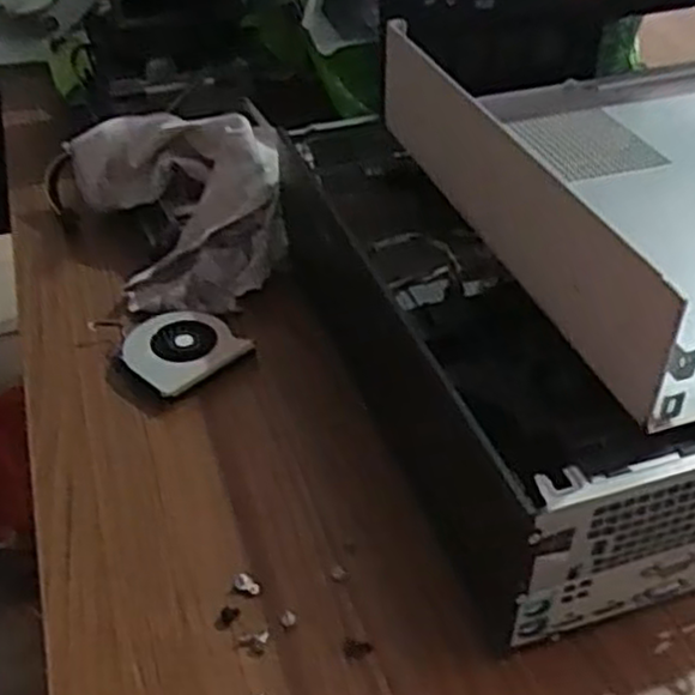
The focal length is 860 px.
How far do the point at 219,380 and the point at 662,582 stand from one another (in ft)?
0.934

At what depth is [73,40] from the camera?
2.963ft

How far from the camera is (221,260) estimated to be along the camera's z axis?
0.632m

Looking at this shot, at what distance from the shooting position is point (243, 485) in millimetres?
474

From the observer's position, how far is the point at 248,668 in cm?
39.4

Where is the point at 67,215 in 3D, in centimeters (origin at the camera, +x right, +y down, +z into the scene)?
(-23.2, -11.0, 72.4)

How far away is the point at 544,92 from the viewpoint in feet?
2.080

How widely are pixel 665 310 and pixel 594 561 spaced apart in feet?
0.370

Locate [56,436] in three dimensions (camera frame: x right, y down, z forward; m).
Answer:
(-0.177, 0.054, 0.524)

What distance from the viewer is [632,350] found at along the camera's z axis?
0.360m

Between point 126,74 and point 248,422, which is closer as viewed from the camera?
point 248,422

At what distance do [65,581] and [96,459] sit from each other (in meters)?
0.083

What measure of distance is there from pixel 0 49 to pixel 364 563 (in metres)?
0.852

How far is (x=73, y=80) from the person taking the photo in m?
0.930

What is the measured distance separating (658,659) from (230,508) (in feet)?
0.744

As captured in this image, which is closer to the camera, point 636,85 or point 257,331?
point 257,331

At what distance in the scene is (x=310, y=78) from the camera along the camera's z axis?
1005 millimetres

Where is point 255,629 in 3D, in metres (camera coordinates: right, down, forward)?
(-0.044, 0.136, 0.409)

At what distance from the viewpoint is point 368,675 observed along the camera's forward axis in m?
0.389

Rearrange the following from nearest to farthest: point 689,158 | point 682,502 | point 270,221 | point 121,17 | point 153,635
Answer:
point 682,502 < point 153,635 < point 689,158 < point 270,221 < point 121,17

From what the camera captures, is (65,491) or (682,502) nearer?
(682,502)

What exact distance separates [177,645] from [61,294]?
34.1cm

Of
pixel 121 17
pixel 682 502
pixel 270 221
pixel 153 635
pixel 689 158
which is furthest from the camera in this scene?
pixel 121 17
